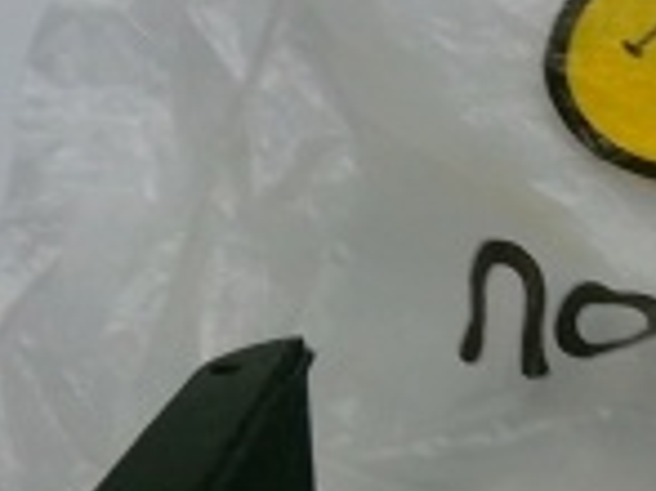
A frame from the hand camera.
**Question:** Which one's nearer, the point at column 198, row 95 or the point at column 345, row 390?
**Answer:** The point at column 345, row 390.

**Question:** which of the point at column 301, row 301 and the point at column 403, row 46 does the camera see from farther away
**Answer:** The point at column 403, row 46.

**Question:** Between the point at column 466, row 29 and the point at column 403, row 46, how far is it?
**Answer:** 1.8 cm.

